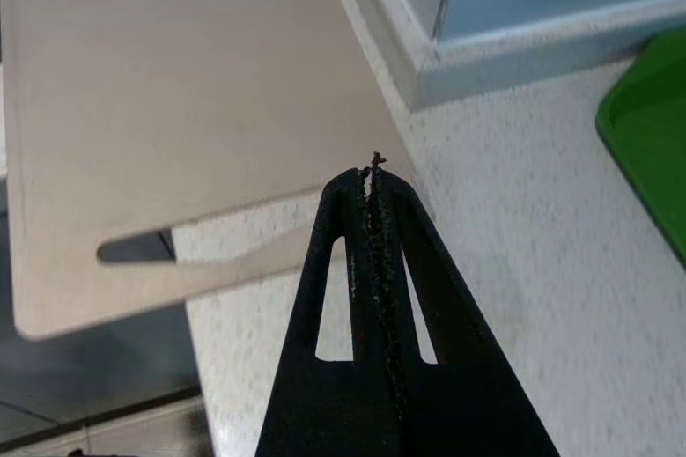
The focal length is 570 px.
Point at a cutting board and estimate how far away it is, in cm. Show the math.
Pixel: (195, 104)
Endpoints: (6, 131), (368, 67)
Size in pixels = √((368 - 6)² + (131 - 67)²) = 368 px
Physical size ≈ 24.7 cm
Distance from the camera = focal length · physical size / size in pixels = 570 · 24.7 / 368 = 38.3 cm
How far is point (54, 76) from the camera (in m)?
0.394
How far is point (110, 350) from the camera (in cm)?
73.7
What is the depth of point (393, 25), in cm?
36.8
